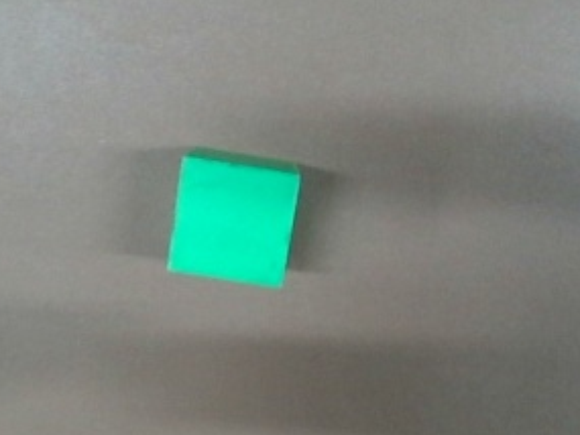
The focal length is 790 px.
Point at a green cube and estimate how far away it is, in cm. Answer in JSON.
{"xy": [235, 210], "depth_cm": 23.0}
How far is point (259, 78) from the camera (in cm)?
26.0
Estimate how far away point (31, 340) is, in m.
0.276
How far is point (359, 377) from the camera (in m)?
0.277
